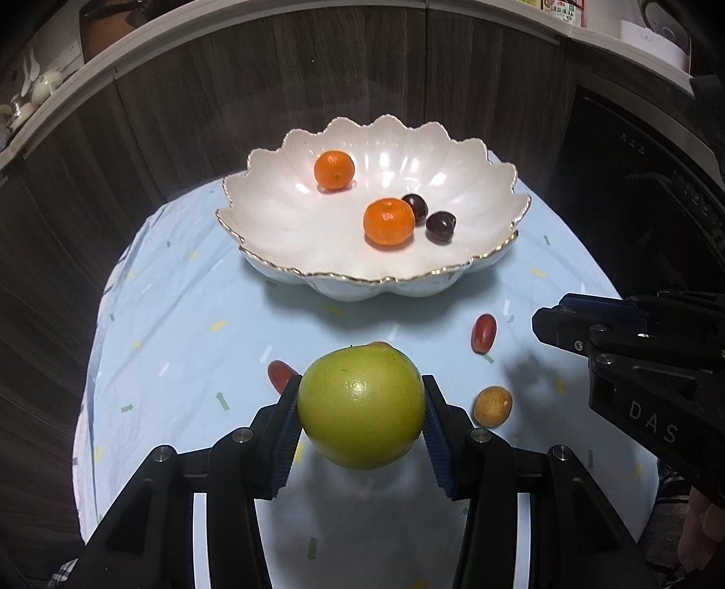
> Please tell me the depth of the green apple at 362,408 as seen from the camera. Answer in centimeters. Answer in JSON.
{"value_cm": 8.4}
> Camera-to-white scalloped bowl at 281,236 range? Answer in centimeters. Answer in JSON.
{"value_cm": 26.9}
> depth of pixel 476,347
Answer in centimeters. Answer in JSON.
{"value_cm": 19.3}
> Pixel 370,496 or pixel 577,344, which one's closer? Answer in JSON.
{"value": "pixel 577,344"}
